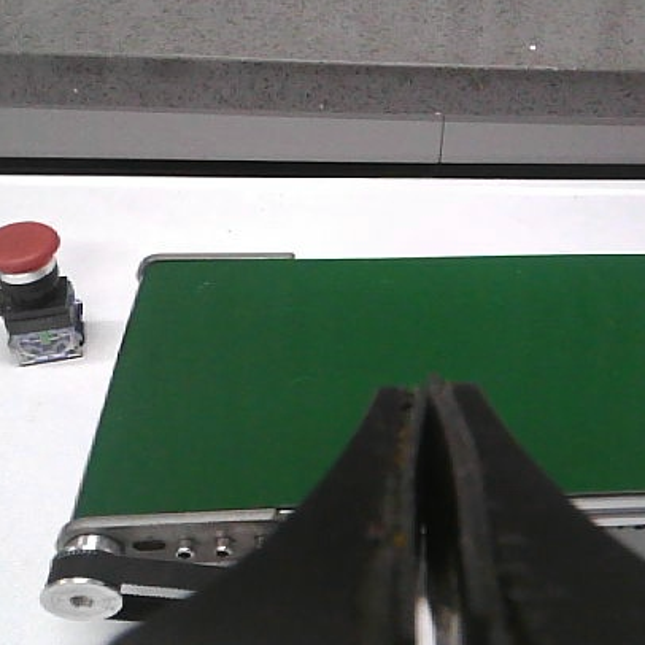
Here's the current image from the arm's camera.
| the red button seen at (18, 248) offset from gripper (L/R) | 202 millimetres to the left. |
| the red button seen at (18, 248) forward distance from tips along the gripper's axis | 287 millimetres. |
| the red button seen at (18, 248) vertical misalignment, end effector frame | 65 millimetres down. |
